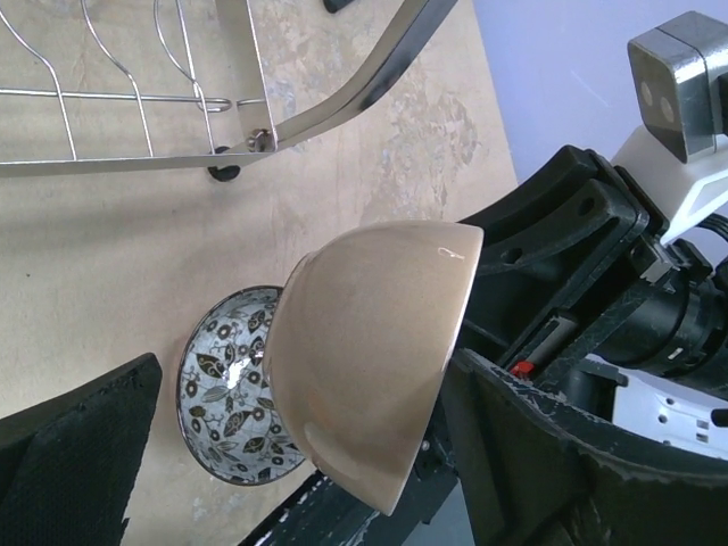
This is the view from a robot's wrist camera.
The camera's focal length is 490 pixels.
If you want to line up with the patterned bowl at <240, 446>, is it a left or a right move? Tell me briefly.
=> Going by the photo, left.
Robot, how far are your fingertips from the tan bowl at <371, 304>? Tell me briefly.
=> Around 2.6cm, I'd say.
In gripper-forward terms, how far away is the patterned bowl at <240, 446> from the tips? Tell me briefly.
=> Looks like 4.8cm.
